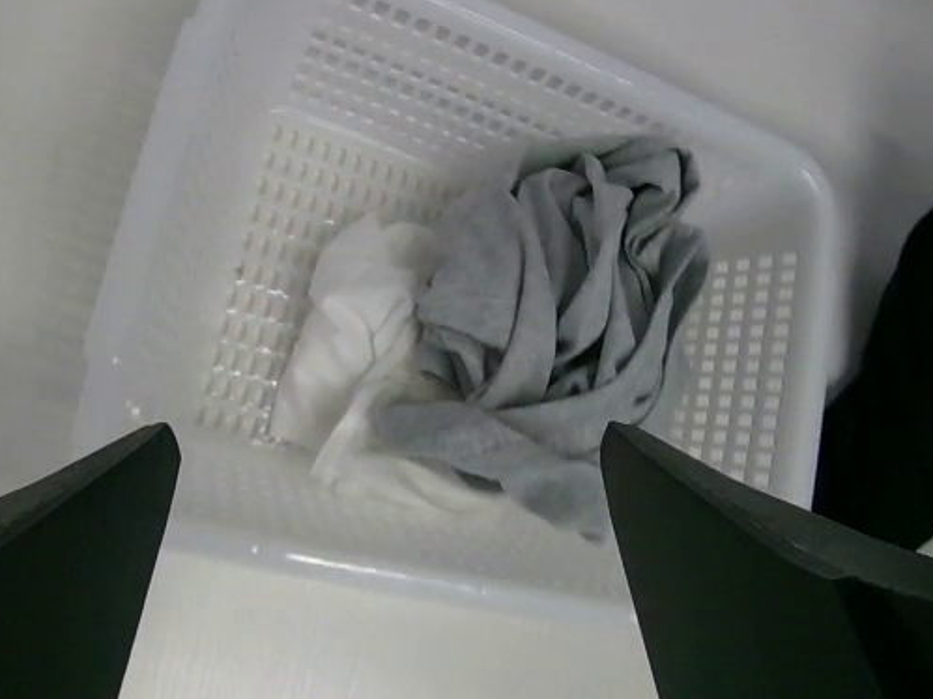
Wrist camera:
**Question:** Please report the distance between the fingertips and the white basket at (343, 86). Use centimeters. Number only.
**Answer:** 28.6

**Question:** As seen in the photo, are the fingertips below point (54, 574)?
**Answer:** no

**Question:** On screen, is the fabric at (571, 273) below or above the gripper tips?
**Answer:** above

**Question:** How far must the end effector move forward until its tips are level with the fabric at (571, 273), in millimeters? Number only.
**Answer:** 170

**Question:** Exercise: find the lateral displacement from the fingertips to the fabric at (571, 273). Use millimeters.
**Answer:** 85 to the right

